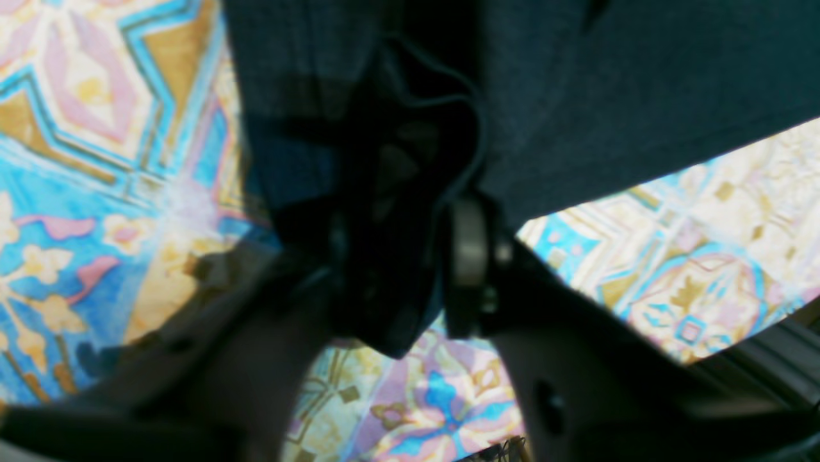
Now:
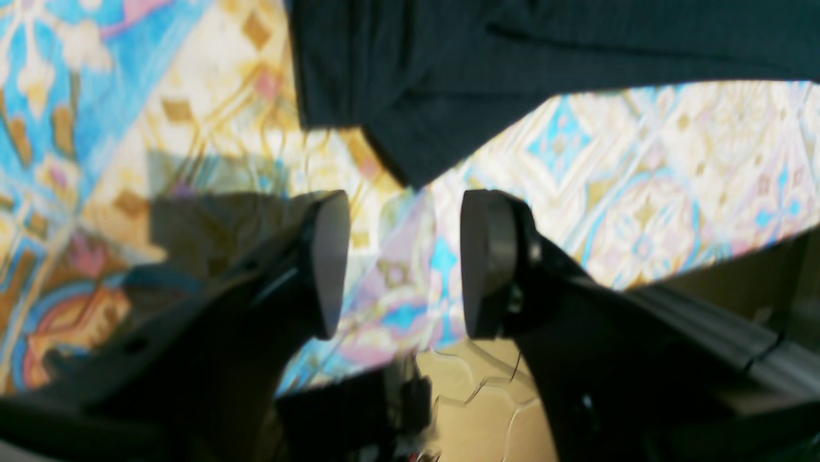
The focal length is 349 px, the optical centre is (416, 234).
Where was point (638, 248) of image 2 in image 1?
[683, 331]
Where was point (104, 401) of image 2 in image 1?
on the gripper
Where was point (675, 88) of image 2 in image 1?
[705, 164]
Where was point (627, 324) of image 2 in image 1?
on the gripper
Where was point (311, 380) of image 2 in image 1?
out of view
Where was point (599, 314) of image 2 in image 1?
on the gripper
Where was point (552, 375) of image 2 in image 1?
on the gripper
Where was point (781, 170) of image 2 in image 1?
out of view
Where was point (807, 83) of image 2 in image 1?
out of view
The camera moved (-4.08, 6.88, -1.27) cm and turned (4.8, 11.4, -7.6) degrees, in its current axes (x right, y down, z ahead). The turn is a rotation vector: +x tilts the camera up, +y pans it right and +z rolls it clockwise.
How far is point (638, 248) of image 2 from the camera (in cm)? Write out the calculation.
Match in image 1: (683, 331)
Lens distortion: small
Corrected for the turn = (683, 331) rotated by (-4.8, -11.4, 7.6) degrees = (577, 378)
Shift in y = 378 - 248 = 130 px
Pixels from centre = 378 - 234 = 144 px
Depth = (focal length · move down - pixels from centre · move ahead) / shift = (349 · 6.88 - 144 · (-1.27)) / 130 = (2401.12 - (-182.88)) / 130 = 2584 / 130 = 19.9 cm
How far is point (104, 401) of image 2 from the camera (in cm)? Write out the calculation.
Match in image 1: it moves with the camera, so can't triangulate
Depth by eye ≈ 4.6 cm
